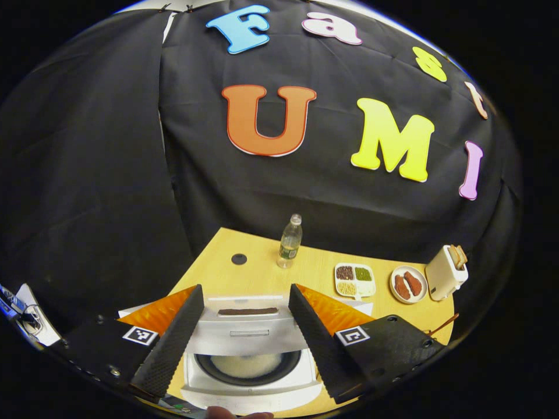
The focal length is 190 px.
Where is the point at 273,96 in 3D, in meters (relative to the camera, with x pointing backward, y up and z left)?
(-0.556, 0.459, 0.003)

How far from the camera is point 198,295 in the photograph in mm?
126

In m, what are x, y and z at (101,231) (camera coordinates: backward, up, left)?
(-0.458, -0.094, 0.667)

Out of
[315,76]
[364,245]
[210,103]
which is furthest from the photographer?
[364,245]

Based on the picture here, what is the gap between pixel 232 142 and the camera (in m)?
0.654

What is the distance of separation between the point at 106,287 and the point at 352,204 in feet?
3.723

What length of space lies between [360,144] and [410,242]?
60.5cm

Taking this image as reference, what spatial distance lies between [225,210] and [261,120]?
1.499 feet

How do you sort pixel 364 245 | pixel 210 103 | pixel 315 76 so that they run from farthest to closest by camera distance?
pixel 364 245 > pixel 210 103 > pixel 315 76

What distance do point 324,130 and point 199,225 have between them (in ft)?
2.462

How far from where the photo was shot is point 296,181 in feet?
2.281

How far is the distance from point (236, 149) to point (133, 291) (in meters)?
0.919

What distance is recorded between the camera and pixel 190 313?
0.329 feet

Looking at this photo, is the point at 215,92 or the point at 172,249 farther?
the point at 172,249

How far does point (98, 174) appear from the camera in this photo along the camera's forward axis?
40.2 centimetres

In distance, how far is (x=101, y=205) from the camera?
0.442m

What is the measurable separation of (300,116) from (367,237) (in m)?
0.622

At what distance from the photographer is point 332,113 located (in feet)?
1.824

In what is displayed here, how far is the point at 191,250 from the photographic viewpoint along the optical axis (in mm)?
966

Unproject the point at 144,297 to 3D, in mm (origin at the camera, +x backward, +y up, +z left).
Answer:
(-691, -545, 699)

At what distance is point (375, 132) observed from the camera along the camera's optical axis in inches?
22.19

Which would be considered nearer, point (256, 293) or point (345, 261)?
point (256, 293)

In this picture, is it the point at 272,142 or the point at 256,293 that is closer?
the point at 256,293
